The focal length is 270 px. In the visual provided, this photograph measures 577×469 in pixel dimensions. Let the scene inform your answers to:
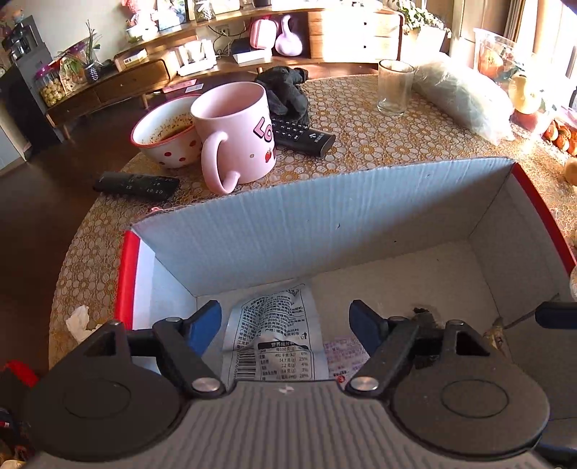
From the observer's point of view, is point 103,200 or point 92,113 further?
point 92,113

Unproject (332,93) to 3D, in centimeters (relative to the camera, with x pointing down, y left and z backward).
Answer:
(-25.3, -8.0, -41.2)

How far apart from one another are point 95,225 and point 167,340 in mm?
325

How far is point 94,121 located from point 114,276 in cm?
220.0

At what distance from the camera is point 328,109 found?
0.382 m

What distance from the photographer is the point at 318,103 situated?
39.5cm

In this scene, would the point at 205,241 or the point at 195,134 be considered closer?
the point at 205,241

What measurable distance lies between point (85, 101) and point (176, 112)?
5.880ft

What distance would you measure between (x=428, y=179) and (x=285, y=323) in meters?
0.133

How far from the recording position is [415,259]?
23.0 centimetres

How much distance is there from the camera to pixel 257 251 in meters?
0.190

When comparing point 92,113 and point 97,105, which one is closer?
point 97,105

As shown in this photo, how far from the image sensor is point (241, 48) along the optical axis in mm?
1308

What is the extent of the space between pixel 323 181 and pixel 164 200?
234 millimetres

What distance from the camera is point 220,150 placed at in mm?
259

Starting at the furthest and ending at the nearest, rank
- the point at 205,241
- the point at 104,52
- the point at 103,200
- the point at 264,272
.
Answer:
the point at 104,52
the point at 103,200
the point at 264,272
the point at 205,241

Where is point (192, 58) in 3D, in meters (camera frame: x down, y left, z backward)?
(-1.162, 0.595, -1.364)

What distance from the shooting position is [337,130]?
35.0 centimetres

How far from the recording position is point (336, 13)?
1.024 meters

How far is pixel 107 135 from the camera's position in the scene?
4.790 feet

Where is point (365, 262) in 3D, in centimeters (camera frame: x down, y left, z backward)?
(1.9, -7.1, -23.3)

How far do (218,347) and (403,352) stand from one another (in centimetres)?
17.2

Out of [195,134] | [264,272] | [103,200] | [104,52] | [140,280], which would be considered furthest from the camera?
[104,52]
